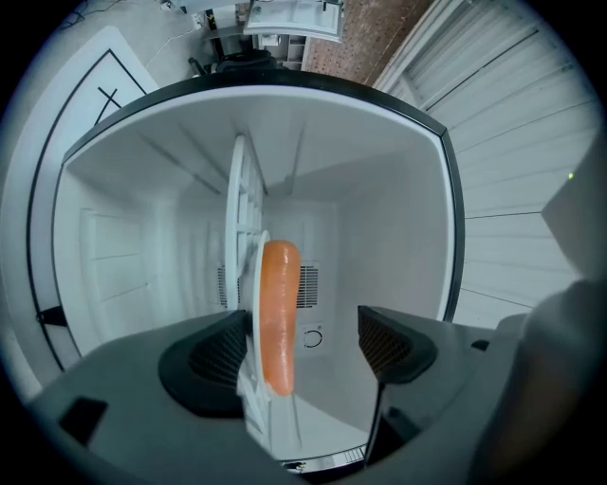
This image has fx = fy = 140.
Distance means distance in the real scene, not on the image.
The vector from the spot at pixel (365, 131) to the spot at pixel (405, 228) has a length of 9.1 centimeters.
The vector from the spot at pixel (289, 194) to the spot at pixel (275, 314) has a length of 17.9 centimeters.
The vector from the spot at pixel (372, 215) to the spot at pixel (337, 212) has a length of 9.6 centimeters.
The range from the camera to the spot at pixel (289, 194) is 22.4 centimeters.
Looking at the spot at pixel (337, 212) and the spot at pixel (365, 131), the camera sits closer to the spot at pixel (365, 131).
